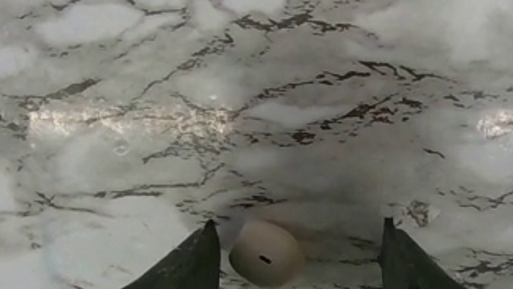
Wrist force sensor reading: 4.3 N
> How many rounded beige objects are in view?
Just one
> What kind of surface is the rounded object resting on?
A white and grey marble-look surface
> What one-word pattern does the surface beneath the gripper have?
Marbled
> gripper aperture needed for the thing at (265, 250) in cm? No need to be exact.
2 centimetres.
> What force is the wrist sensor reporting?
4.3 N
